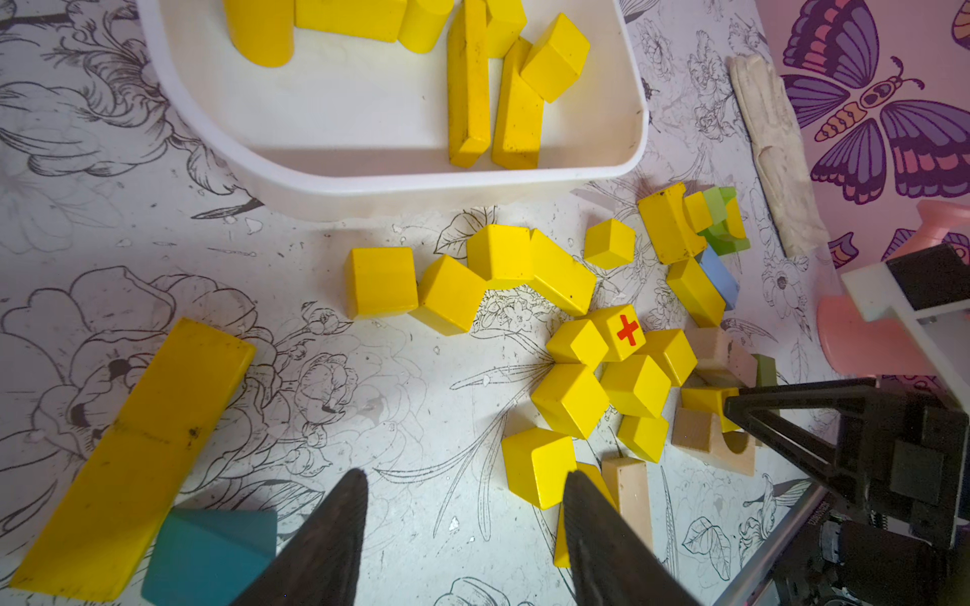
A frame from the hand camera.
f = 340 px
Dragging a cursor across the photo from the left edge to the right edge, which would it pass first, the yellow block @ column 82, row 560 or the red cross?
the yellow block
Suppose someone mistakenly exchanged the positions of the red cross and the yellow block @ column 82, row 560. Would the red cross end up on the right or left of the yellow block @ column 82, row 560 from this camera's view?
left
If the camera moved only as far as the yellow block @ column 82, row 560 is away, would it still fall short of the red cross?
yes
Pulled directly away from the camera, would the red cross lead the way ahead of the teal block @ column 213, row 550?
yes
